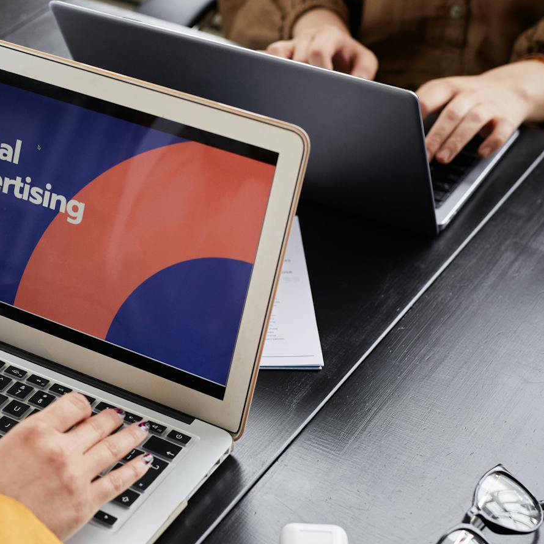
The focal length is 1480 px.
* **real length of the dark gray laptop at (302,98):** 13.9 inches.
